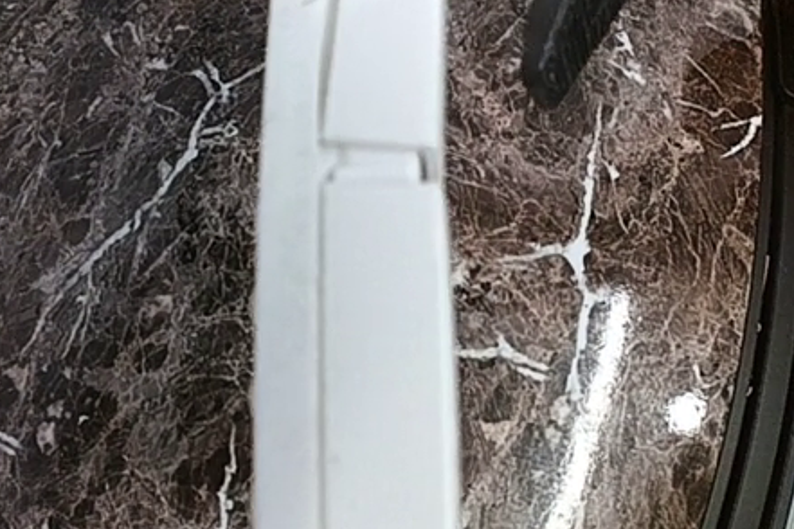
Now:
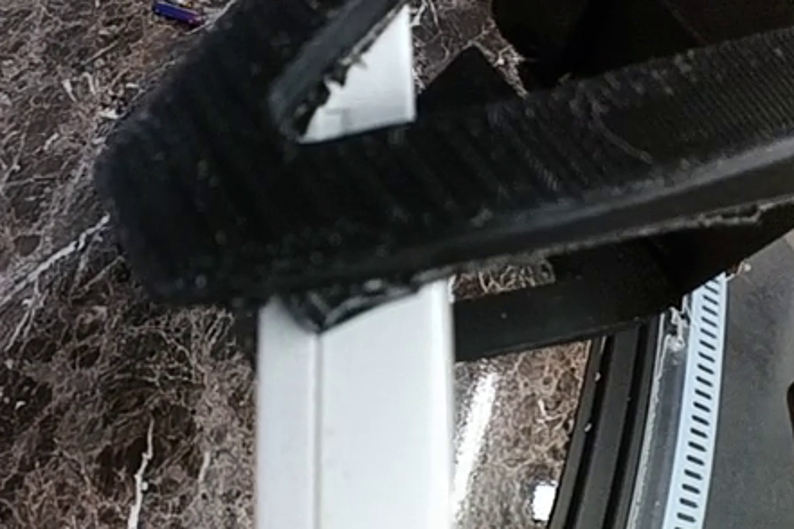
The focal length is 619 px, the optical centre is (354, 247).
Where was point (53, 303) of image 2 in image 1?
[110, 297]
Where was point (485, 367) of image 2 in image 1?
[626, 326]
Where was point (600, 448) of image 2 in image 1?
[762, 417]
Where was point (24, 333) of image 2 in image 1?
[80, 336]
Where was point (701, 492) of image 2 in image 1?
out of view
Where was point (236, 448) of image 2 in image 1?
hidden
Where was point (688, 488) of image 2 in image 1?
out of view
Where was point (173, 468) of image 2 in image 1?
hidden
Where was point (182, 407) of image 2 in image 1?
hidden
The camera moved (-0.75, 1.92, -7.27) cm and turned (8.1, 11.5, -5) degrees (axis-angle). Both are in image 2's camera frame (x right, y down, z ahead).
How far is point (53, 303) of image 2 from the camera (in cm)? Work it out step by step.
Same point in image 1: (110, 297)
Lens distortion: too large to triangulate
Depth: about 33.8 cm
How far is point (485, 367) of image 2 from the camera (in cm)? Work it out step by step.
Same point in image 1: (626, 326)
Lens distortion: too large to triangulate
Depth: about 38.5 cm
